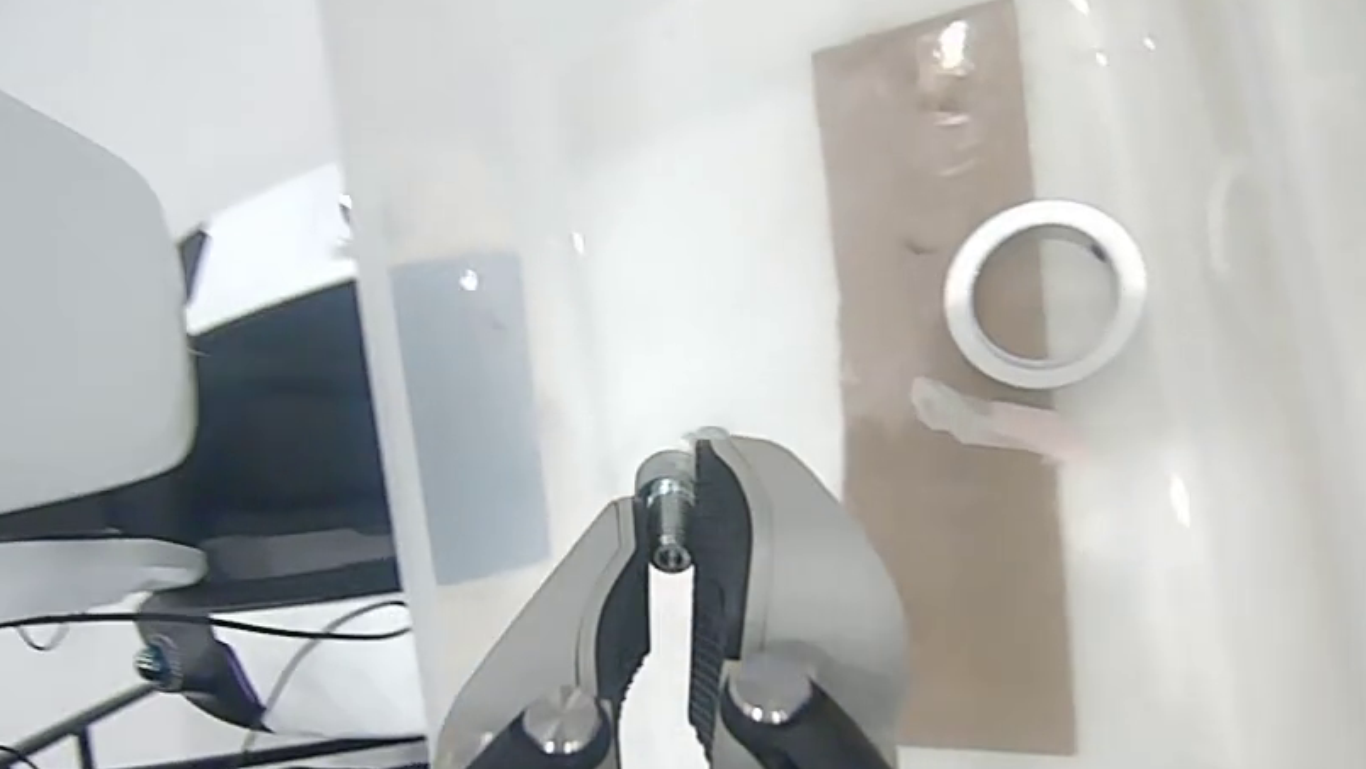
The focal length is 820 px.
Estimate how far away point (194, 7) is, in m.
1.420
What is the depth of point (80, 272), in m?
0.304
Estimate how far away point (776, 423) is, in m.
0.261
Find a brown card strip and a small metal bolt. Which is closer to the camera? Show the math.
Brown card strip: pixel (959, 593), depth ~ 23.9 cm
Small metal bolt: pixel (666, 523), depth ~ 12.3 cm
Comparison: 12.3 < 23.9
Answer: small metal bolt
